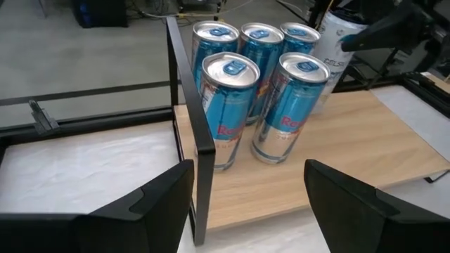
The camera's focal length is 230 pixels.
Prompt: Moving the shelf board at (355, 137) the greatest distance sideways to touch a side border, which border, left or right, would it touch?
Response: left

Prompt: If the wrist turned the camera away from the shelf board at (355, 137), would it be turning left or right?
Response: left

